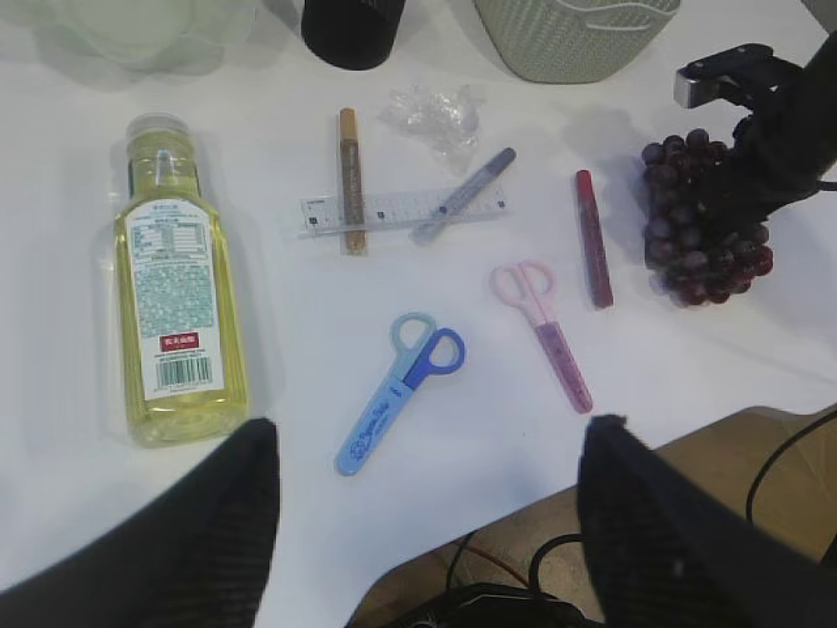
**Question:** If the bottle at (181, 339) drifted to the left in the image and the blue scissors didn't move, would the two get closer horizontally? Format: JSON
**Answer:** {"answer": "no"}

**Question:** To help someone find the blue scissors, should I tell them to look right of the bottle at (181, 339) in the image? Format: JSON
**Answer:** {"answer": "yes"}

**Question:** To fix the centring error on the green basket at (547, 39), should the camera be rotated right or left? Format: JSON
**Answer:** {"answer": "right"}

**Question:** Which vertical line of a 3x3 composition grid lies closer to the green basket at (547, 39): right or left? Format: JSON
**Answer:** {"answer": "right"}

